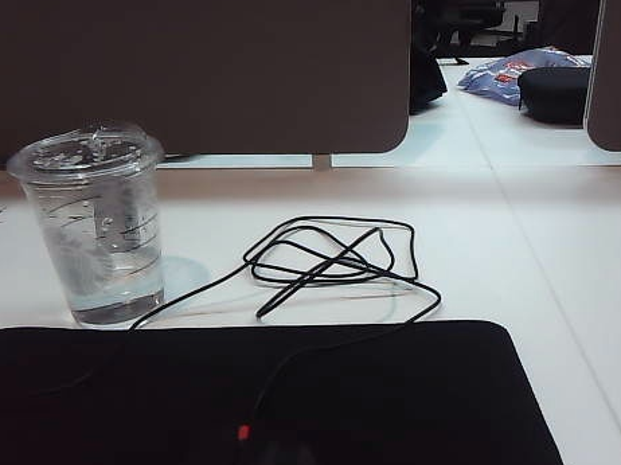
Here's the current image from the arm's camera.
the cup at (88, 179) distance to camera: 37.4 cm
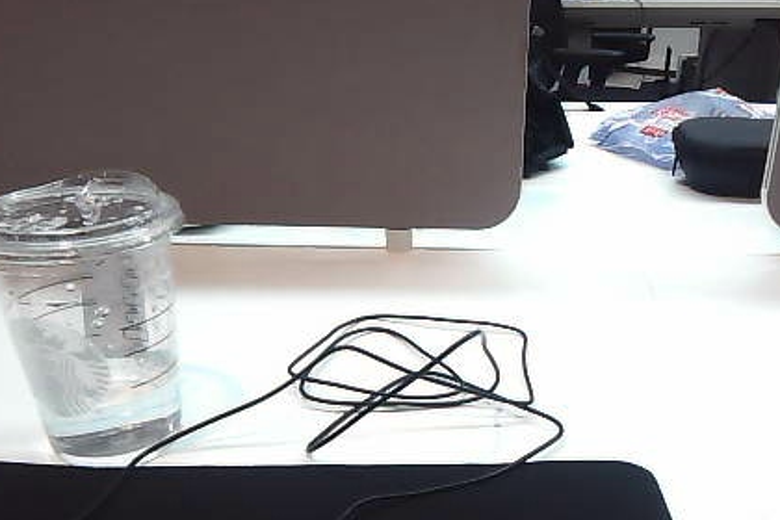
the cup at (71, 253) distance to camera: 36.6 cm
